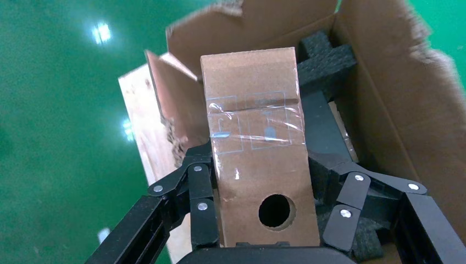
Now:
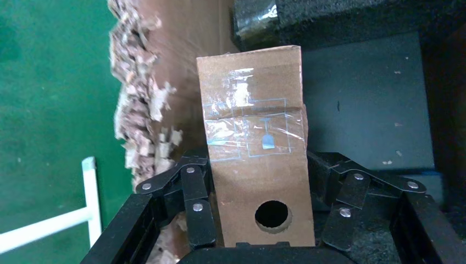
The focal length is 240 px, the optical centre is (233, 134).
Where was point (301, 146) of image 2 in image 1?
moved
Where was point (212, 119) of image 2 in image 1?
moved
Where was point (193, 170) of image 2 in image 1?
on the gripper
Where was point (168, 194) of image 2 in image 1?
on the gripper
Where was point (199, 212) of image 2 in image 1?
on the gripper
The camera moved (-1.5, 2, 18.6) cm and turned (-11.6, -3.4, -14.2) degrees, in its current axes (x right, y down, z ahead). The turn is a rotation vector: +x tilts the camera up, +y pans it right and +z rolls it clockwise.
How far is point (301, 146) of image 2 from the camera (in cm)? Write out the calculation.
In image 1: it moved, so can't triangulate
Depth by eye ≈ 13.0 cm
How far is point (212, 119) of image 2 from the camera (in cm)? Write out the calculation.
In image 1: it moved, so can't triangulate
Depth by eye ≈ 13.1 cm
